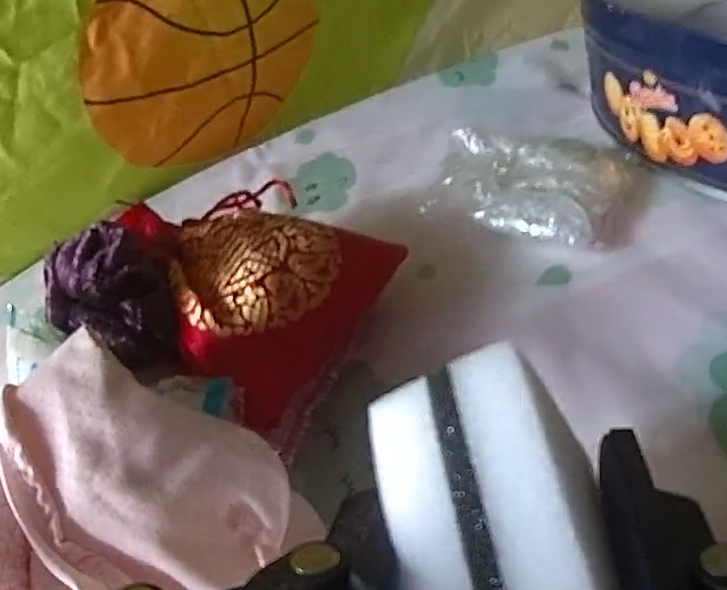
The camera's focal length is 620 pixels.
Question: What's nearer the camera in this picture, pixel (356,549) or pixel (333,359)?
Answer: I'd say pixel (356,549).

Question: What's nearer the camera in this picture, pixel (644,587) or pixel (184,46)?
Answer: I'd say pixel (644,587).

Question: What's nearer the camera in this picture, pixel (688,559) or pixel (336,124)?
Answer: I'd say pixel (688,559).

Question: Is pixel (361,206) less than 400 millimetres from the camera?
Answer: Yes.

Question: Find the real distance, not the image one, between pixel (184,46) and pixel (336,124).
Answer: Around 109 millimetres.

